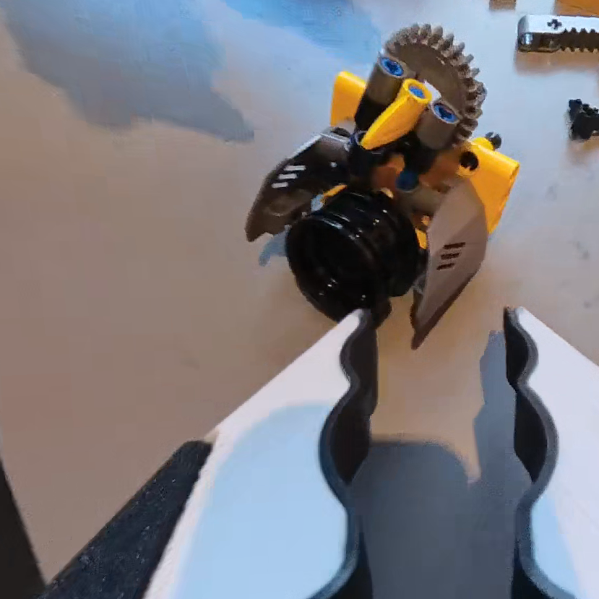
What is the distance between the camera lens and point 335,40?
8.65 inches

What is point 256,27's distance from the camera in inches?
8.99

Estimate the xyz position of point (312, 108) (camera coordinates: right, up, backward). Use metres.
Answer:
(0.009, 0.062, -0.210)

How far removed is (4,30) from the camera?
0.813 feet

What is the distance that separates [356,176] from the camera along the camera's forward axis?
0.153m

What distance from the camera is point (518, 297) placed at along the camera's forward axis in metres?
0.166

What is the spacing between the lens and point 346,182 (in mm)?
155

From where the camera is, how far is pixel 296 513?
80 mm

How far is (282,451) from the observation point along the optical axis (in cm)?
9.2

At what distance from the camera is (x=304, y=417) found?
10.0cm

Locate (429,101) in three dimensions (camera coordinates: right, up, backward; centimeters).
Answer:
(3.2, 4.5, -13.9)
